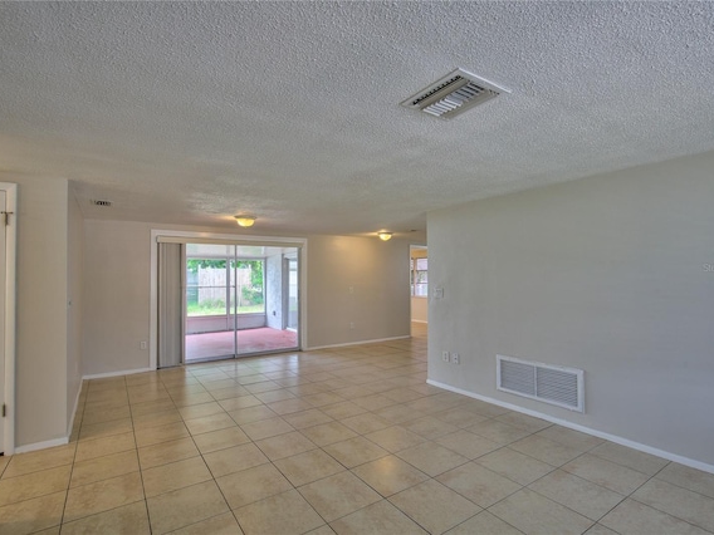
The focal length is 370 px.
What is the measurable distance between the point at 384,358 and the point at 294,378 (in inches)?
73.2

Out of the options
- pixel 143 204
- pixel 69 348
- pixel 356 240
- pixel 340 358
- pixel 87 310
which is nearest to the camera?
pixel 69 348

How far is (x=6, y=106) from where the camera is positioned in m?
1.87

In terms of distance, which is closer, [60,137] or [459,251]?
[60,137]

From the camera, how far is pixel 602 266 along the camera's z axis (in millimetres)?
3323

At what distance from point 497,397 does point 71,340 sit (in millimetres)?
4456

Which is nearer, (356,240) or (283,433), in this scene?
(283,433)

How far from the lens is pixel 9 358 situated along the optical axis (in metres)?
2.91

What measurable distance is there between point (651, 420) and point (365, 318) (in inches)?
212

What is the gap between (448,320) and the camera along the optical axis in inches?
187

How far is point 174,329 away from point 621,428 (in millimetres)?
5789

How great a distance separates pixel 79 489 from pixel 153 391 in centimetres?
225

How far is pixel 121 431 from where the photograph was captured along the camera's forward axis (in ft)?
11.2

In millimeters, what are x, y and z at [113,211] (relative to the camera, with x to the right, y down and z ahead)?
(-3163, -728, 4727)

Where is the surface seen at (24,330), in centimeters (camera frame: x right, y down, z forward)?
(-275, 52, 299)

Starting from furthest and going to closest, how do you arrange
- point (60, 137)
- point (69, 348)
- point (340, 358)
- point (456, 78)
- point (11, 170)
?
1. point (340, 358)
2. point (69, 348)
3. point (11, 170)
4. point (60, 137)
5. point (456, 78)

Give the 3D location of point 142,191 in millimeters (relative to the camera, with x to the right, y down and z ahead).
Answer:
(-2176, -772, 3699)

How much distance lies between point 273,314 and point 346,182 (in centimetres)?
663

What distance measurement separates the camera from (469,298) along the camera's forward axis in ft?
14.6

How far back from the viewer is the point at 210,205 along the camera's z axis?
4.37m

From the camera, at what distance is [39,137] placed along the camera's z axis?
228 centimetres

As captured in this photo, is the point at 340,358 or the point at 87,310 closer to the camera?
the point at 87,310

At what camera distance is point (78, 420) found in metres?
3.65
